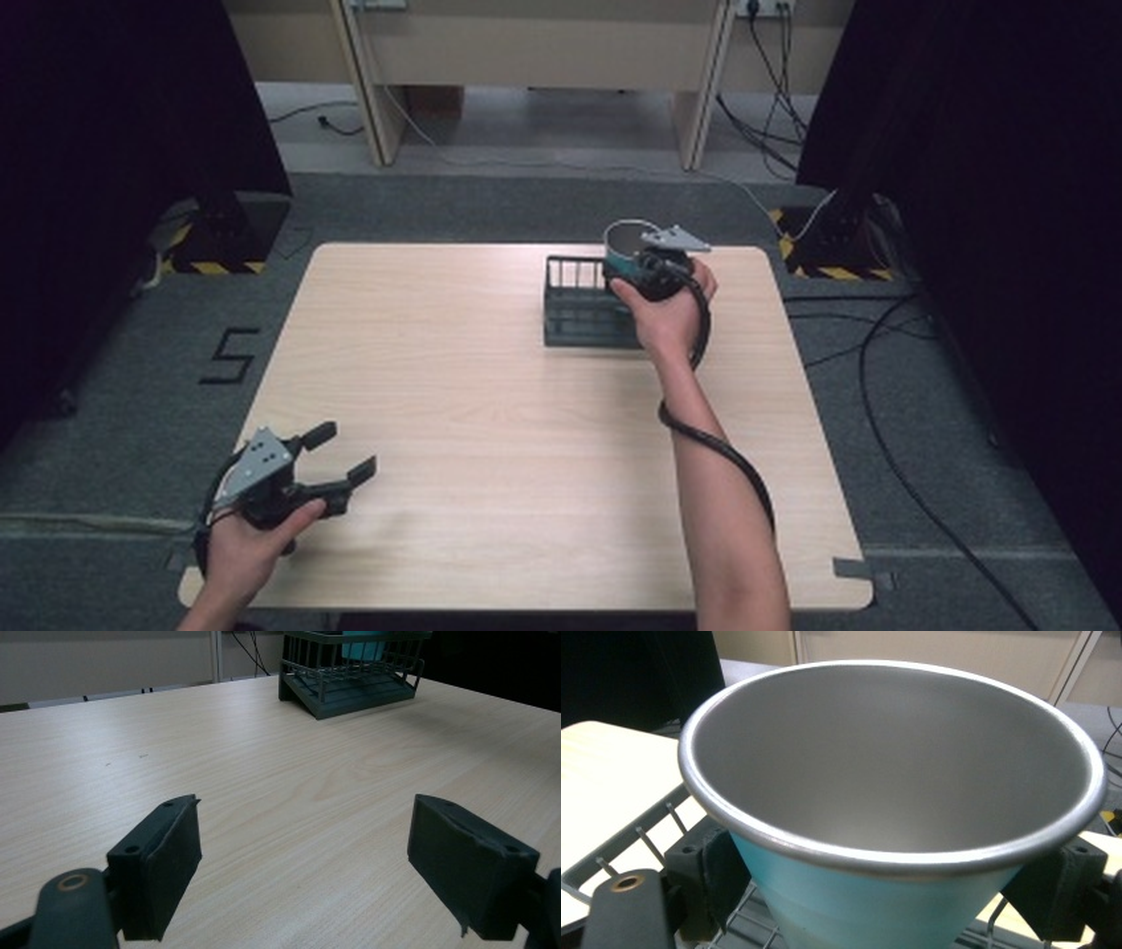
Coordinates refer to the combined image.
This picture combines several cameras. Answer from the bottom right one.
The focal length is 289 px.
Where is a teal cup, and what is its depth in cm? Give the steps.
Position in the image: (859, 895)
Opposite edges: (700, 804), (1100, 804)
Span in pixels = 1100 − 700 = 400 px
True span ≈ 6.5 cm
Distance = focal length × true span ÷ span in pixels = 289 × 6.5 ÷ 400 = 4.7 cm
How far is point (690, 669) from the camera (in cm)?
107.5
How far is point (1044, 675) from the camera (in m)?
1.17
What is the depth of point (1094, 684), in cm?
114.2
